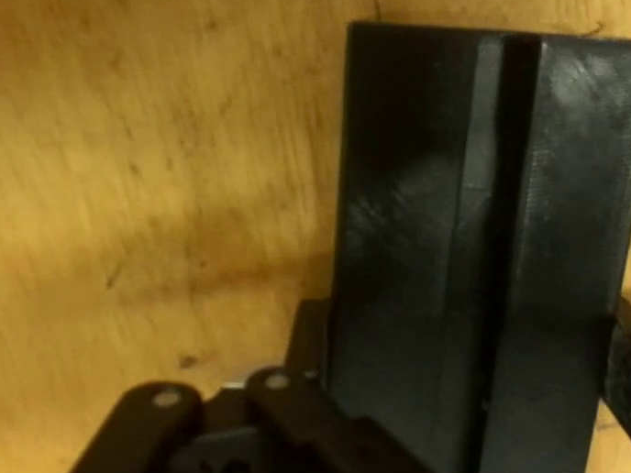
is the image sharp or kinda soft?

It's fairly soft, with blurry detail in places.

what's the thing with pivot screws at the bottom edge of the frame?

It looks like part of the robot's own gripper.

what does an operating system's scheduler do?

It decides which process or thread gets to run on the CPU and when.

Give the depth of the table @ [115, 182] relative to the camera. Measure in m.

~0.153 meters

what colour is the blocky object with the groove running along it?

It's black.

